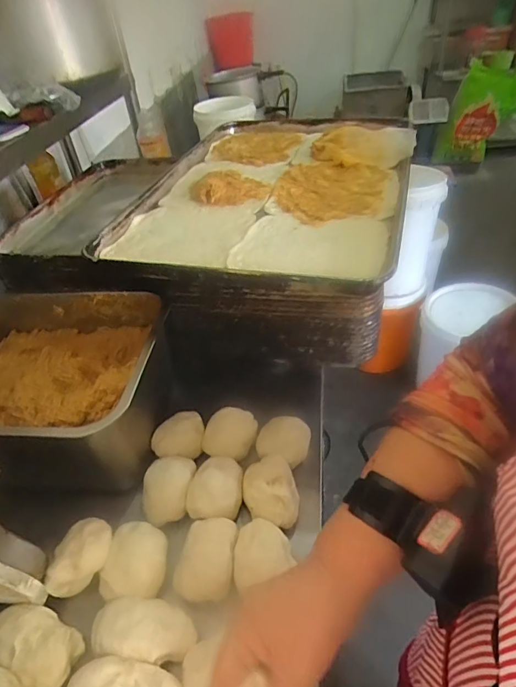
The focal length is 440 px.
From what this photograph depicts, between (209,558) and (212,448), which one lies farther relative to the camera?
(212,448)

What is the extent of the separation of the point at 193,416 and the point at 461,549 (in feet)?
1.236

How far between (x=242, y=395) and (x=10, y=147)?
58.3 cm

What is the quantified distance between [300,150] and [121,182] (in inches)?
15.57

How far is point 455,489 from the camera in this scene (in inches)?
12.40

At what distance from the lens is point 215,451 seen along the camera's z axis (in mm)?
564

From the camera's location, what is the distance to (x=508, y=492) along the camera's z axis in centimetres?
24.7

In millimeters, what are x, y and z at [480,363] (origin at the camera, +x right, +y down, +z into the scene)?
(166, 15, 328)

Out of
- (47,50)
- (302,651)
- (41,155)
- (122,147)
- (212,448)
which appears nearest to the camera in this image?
(302,651)

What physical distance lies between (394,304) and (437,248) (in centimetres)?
72.2

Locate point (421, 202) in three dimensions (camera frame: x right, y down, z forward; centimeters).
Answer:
(50.1, -43.3, 135.2)

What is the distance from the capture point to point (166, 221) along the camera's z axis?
0.683 meters

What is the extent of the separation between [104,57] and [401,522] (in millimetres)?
1106

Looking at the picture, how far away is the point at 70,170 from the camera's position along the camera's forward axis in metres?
1.383

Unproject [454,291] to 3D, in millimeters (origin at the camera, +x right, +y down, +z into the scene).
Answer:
(716, -189, 1603)

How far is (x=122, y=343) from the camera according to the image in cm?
62.2

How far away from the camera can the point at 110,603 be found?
43.8 centimetres

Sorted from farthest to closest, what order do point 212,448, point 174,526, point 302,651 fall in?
point 212,448 → point 174,526 → point 302,651

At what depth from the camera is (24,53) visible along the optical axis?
2.747 ft

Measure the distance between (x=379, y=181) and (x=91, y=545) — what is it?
647 millimetres

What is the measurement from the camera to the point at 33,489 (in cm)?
56.0

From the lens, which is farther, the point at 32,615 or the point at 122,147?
the point at 122,147

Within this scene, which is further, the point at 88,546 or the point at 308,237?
the point at 308,237
